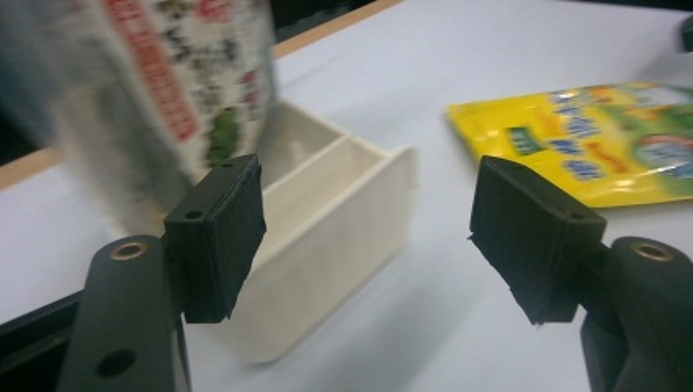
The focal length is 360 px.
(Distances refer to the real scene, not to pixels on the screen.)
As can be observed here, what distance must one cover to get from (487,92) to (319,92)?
18.1cm

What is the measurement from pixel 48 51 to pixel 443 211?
0.746 ft

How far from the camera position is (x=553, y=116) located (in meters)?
0.293

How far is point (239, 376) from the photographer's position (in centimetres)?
18.9

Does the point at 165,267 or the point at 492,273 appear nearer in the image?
the point at 165,267

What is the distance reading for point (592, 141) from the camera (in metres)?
0.270

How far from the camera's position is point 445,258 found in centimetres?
22.8

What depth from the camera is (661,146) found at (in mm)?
250

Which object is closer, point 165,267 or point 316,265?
point 165,267

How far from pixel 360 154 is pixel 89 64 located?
14.4cm

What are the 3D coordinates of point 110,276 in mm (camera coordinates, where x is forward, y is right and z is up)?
(64, -43, -15)

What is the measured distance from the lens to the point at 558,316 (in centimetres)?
8.0

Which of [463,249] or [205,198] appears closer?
[205,198]

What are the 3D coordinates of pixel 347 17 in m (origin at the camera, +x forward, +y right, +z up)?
(0.615, 0.001, 0.312)

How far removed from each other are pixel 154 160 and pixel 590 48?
47.4 centimetres

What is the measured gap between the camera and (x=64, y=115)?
0.422ft

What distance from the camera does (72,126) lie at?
5.17 inches
